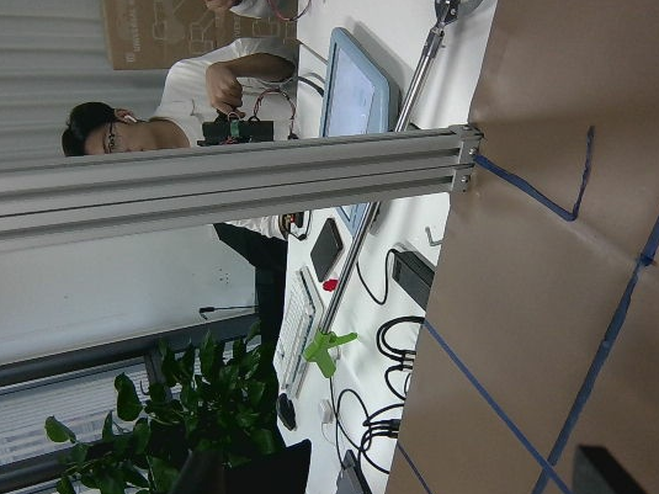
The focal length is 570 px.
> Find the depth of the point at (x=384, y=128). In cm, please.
84.5 cm
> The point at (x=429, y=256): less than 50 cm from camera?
No
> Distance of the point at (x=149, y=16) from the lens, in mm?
2640 mm
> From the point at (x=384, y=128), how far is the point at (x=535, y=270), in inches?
15.1 in
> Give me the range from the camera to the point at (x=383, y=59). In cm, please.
88.3 cm
